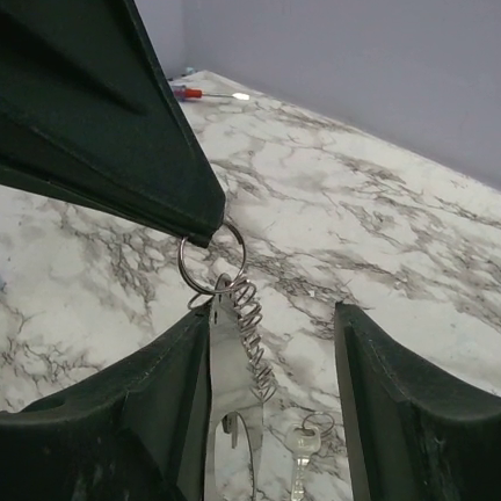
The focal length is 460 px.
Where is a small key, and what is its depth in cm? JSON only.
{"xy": [304, 440], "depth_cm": 32.0}
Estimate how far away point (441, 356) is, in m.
0.382
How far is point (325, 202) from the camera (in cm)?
53.3
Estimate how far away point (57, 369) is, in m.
0.346
